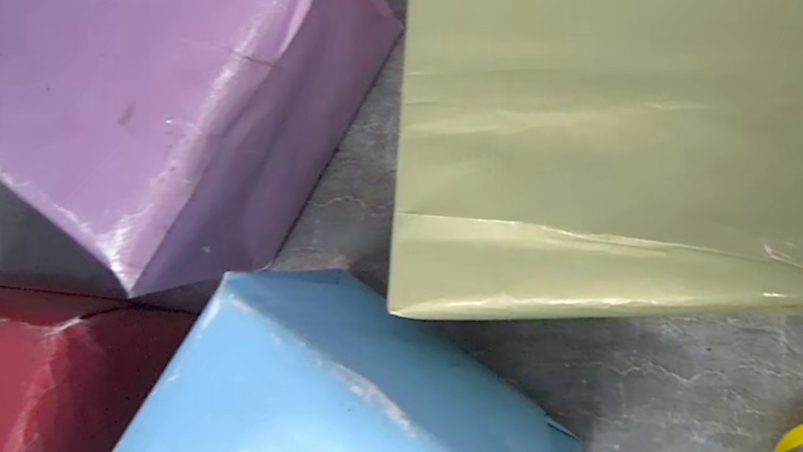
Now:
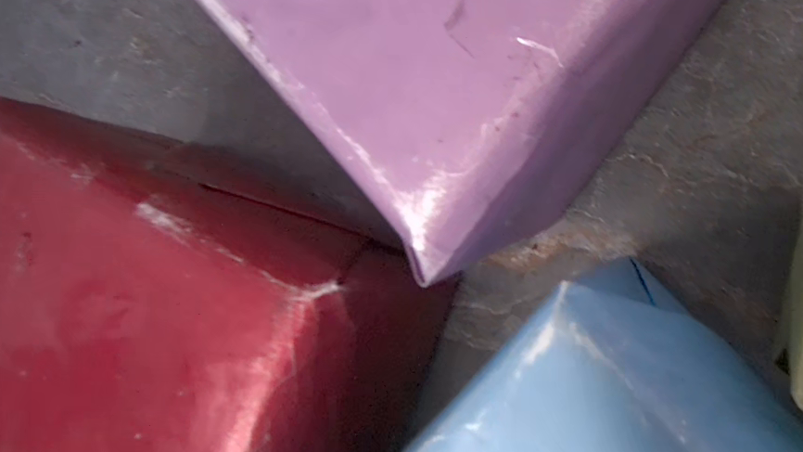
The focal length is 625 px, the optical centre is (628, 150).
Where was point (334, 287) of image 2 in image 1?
[78, 320]
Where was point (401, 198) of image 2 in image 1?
[100, 238]
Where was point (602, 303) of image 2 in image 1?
[259, 281]
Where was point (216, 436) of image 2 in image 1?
out of view
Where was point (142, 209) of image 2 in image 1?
out of view
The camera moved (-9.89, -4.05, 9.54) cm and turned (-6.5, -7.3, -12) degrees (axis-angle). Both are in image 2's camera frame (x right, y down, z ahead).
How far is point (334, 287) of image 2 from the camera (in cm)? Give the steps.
In image 1: (78, 320)
Lens distortion: small, but non-square pixels can throw off triangulation
Depth ≈ 15.5 cm
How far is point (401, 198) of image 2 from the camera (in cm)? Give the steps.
In image 1: (100, 238)
Lens distortion: small
With the camera's turn undone = (100, 238) rotated by (6.5, 7.3, 12) degrees = (224, 69)
Parallax in x = 224 - 401 = -177 px
Pixels from centre = 224 - 628 = -404 px
Depth = (focal length · move right - pixels from centre · move ahead) / parallax = (625 · (-9.89) - (-404) · 9.54) / (-177) = (-6181.25 - (-3854.16)) / (-177) = -2327.09 / (-177) = 13.1 cm
